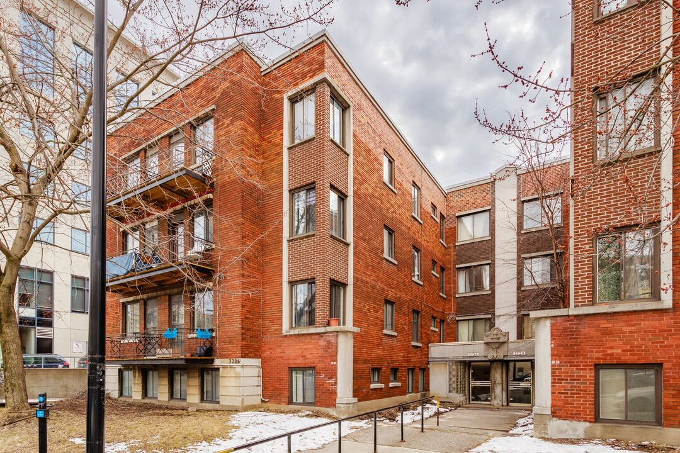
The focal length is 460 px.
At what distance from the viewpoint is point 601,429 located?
10.2 m

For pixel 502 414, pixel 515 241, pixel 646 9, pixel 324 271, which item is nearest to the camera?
pixel 646 9

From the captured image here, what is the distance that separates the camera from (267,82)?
1788 cm

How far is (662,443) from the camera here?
944 cm

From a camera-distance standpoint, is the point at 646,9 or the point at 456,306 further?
the point at 456,306

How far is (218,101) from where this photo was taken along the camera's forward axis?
1767cm

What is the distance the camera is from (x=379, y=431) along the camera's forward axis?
12703mm

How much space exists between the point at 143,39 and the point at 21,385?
935 centimetres

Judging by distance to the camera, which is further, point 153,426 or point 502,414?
point 502,414

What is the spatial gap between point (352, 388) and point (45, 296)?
27.1m

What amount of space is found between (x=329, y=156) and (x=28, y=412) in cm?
1133

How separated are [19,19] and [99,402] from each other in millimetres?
31022

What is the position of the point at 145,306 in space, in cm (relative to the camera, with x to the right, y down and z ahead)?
(-844, 349, 1980)

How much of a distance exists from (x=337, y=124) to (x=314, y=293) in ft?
21.4

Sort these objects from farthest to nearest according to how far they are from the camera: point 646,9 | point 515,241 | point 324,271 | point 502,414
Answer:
1. point 515,241
2. point 502,414
3. point 324,271
4. point 646,9

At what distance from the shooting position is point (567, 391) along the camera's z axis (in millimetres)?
10758

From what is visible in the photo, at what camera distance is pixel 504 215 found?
2677cm

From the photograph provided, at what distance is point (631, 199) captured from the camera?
416 inches

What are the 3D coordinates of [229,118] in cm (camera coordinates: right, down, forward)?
(-413, -404, 1703)

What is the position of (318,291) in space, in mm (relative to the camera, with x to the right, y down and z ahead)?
(-729, 2187, 15289)

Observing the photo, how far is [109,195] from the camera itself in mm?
16359

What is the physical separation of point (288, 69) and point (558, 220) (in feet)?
54.7

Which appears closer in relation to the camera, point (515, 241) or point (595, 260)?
point (595, 260)
